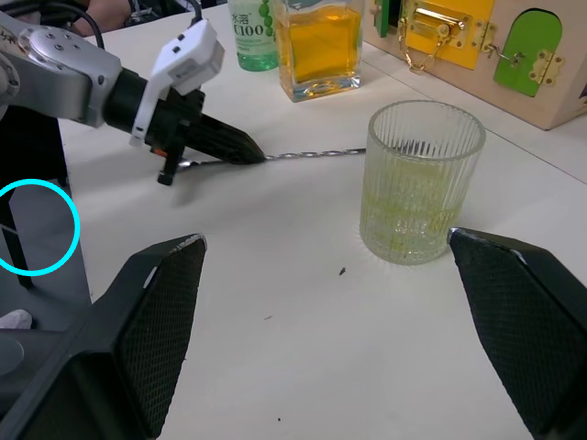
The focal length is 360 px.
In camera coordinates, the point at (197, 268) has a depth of 0.094 m.
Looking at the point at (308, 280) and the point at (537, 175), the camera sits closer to the point at (308, 280).
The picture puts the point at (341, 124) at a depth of 0.391 m.
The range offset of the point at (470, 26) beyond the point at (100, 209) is 0.065 m.
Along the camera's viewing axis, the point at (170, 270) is 0.075 m out.
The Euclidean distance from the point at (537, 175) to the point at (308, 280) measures 0.228 m.
